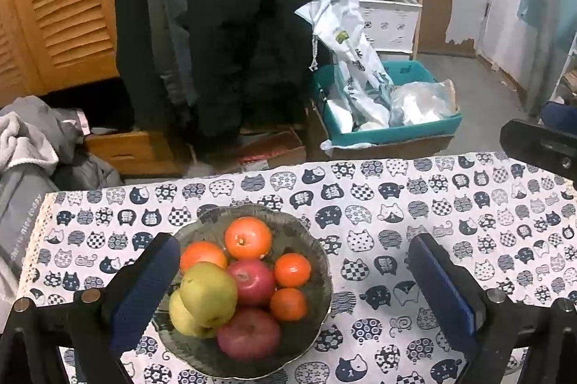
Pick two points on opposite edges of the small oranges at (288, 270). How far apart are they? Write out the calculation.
Real size ≈ 4.7 cm
Edges: (273, 270), (311, 270)
Apparent size = 311 − 273 = 38 px
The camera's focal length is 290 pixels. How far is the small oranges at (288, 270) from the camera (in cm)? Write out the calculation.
Distance from the camera = focal length × real size ÷ apparent size = 290 × 4.7 ÷ 38 = 35.9 cm
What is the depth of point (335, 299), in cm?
33.0
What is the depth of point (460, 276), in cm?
7.6
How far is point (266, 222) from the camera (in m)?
0.416
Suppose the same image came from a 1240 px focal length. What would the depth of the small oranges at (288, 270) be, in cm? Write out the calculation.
Distance from the camera = focal length × real size ÷ apparent size = 1240 × 4.7 ÷ 38 = 153.4 cm
